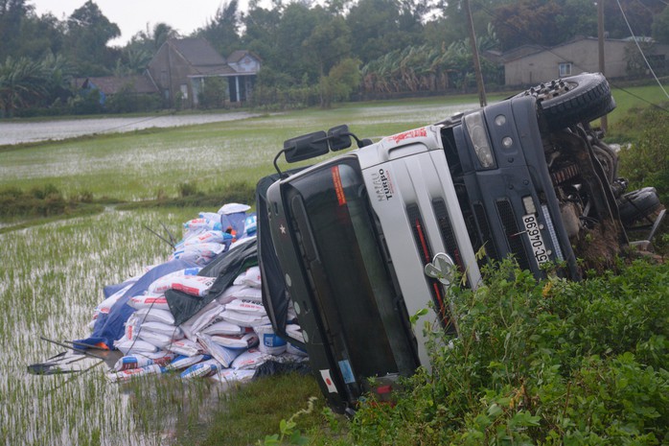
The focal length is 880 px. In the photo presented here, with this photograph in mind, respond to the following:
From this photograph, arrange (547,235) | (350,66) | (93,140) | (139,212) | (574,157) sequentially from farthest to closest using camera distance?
1. (350,66)
2. (93,140)
3. (139,212)
4. (574,157)
5. (547,235)

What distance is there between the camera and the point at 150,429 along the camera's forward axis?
21.6 ft

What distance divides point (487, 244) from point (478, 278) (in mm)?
388

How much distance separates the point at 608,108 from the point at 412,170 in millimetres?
2077

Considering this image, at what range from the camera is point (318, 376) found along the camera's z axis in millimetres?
6090

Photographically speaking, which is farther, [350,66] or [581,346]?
[350,66]

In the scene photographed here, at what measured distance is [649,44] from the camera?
33.4 m

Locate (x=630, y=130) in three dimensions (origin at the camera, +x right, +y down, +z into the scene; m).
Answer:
(7.89, -2.46, 23.48)

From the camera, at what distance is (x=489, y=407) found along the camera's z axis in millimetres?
3330

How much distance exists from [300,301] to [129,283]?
14.4ft

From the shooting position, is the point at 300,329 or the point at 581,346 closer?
the point at 581,346

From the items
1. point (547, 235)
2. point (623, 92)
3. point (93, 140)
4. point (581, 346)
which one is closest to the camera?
point (581, 346)

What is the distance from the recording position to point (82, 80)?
76562 millimetres

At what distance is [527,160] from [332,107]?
5478 centimetres

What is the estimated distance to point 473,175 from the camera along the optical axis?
604cm

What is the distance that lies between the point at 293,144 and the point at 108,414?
2.58m

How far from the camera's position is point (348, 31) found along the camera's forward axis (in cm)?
6481

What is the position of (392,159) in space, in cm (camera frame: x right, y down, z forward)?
(38, -42, 582)

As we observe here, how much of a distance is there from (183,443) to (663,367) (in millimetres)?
3575

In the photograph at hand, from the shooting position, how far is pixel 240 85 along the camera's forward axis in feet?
240

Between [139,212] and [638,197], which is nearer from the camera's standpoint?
[638,197]

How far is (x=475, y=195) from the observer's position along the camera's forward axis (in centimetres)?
599

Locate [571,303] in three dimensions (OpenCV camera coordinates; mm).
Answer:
(1239, 421, 4598)
